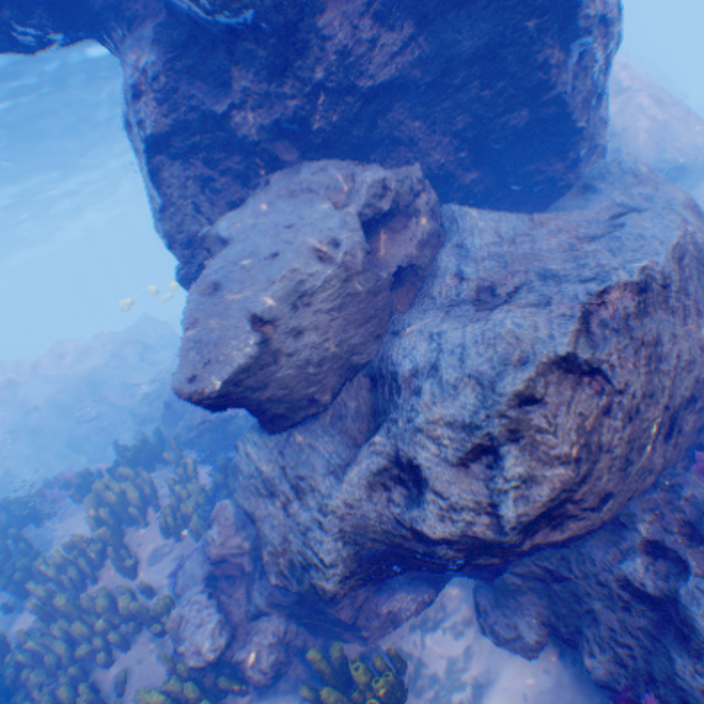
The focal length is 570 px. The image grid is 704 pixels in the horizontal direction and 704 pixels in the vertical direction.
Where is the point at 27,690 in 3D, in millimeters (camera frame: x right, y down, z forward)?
(-4063, 4251, 8048)

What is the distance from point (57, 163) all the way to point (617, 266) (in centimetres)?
3279

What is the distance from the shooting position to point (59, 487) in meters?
13.4

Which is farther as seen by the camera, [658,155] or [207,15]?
[658,155]

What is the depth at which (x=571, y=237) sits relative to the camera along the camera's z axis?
6.48 meters

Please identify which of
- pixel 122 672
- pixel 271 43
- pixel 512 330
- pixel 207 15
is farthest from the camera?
pixel 122 672

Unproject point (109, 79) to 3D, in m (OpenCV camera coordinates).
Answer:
(-9.31, -10.69, 22.27)

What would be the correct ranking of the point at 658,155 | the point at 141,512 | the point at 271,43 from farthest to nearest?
the point at 658,155 → the point at 141,512 → the point at 271,43

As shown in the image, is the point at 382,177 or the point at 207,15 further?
the point at 382,177

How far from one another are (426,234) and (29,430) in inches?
773

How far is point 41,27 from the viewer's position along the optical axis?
22.3ft

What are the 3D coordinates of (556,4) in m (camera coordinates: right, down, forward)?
(2.39, -4.04, 6.12)

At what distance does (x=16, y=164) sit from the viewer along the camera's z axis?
2839 cm

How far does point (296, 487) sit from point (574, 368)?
281cm

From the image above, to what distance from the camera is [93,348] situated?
23.5m

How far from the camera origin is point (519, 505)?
175 inches

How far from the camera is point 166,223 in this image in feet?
26.1

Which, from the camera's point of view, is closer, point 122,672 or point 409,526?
point 409,526

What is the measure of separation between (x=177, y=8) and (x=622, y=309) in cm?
558

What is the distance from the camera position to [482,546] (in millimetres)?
4812

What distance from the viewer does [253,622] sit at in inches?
280

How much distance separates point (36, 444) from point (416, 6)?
66.6 ft

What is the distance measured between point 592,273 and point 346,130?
12.1ft
